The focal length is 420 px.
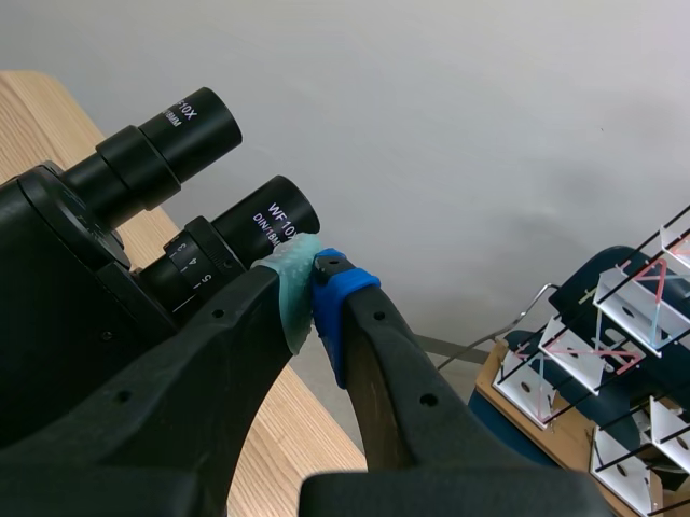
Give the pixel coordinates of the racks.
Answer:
[615,334]

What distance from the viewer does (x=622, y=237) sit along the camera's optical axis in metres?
1.298

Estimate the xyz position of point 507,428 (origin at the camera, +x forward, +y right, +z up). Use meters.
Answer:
(1.130, 0.419, -0.464)

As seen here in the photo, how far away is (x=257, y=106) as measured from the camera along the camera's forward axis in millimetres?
1087

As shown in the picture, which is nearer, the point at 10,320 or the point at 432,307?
the point at 10,320

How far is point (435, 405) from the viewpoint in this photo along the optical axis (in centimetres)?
6.5

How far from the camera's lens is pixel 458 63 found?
100.9 cm

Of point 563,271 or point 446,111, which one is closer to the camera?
point 446,111

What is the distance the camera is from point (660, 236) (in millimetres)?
860

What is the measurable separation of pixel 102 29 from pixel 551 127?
3.695 feet

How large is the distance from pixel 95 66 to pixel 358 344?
122.1cm

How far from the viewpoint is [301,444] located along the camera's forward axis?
0.479 m

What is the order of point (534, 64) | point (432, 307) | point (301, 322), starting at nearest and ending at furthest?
point (301, 322) < point (534, 64) < point (432, 307)

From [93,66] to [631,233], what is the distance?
1567 mm

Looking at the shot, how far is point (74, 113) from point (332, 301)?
2.616 feet

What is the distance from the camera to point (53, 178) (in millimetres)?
139

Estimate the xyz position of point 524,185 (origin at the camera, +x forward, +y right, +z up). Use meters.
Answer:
(1.215, 0.499, 0.204)

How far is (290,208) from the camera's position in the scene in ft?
0.535
